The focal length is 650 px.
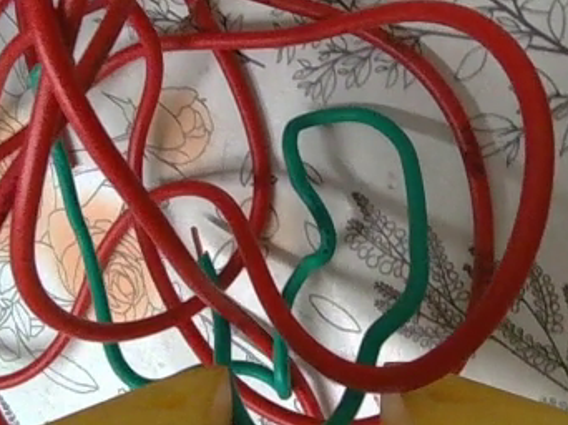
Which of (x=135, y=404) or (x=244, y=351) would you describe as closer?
(x=135, y=404)

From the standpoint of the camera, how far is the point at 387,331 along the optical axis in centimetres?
10.6

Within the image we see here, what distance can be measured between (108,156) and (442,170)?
5.7 centimetres

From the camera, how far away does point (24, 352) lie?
0.544 feet

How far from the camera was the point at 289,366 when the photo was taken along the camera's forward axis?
0.127m

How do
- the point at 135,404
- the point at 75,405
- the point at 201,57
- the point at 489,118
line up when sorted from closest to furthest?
the point at 135,404 < the point at 489,118 < the point at 201,57 < the point at 75,405

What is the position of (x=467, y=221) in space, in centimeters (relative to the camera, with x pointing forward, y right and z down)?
(10.9, 3.1, 0.1)

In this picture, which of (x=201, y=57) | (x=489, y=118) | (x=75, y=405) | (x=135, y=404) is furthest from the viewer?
(x=75, y=405)

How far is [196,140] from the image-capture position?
12.9 centimetres

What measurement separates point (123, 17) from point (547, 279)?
77 millimetres

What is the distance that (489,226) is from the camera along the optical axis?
0.107 metres

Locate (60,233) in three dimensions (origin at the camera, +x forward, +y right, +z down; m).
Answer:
(0.151, -0.051, 0.005)

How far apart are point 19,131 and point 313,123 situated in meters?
0.070

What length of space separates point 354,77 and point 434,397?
56 millimetres

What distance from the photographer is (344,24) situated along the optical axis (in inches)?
4.20

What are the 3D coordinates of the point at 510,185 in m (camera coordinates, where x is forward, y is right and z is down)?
(0.104, 0.037, -0.004)

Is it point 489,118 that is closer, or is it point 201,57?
point 489,118

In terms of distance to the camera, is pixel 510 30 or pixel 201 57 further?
pixel 201 57

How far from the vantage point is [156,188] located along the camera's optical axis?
13.4 cm

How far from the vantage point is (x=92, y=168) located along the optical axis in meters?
0.143

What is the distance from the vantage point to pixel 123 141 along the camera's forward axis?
5.41 inches

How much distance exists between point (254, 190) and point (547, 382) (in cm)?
6.1

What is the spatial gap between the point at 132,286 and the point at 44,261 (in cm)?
2.6
